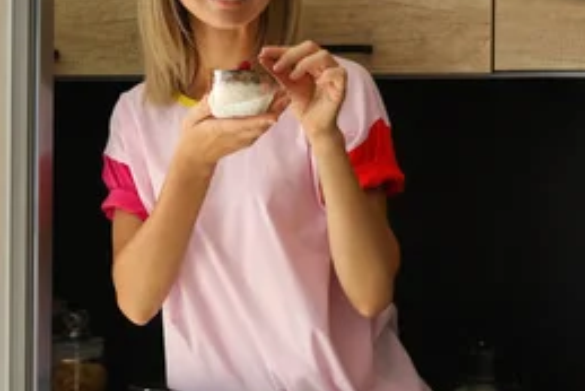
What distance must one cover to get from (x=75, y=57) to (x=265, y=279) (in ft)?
1.63

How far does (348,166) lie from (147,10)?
38 cm

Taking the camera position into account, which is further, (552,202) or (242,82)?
(552,202)

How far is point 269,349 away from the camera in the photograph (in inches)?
80.1

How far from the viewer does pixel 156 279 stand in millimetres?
2000

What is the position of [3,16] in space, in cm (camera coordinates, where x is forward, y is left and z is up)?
(197, 38, 23)

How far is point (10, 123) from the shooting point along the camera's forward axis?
2.00 metres

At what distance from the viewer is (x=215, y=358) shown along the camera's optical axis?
6.78 feet

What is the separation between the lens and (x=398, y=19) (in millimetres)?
2093

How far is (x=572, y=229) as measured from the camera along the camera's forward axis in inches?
91.4

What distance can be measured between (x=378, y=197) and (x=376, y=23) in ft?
0.82

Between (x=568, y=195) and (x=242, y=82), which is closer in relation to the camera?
(x=242, y=82)

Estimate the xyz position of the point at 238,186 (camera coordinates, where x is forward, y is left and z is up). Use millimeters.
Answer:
(2033, 72, 12)

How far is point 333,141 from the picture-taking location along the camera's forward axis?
6.10 ft

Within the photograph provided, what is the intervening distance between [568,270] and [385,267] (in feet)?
1.53

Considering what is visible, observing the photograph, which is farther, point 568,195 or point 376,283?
point 568,195

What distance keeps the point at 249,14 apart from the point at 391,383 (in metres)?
0.53

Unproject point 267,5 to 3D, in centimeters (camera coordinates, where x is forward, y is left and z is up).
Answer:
(207, 3, 26)

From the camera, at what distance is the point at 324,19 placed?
214 cm

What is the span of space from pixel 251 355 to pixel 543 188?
1.84 ft

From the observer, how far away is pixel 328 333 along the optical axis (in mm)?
2011
